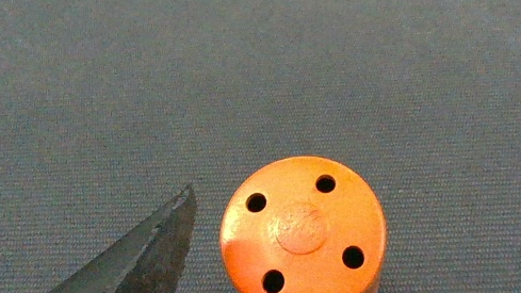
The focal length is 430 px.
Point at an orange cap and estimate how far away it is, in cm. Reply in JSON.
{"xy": [304, 226], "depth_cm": 11.5}
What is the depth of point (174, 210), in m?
0.093
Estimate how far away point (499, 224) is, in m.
0.196
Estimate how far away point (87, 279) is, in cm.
7.3
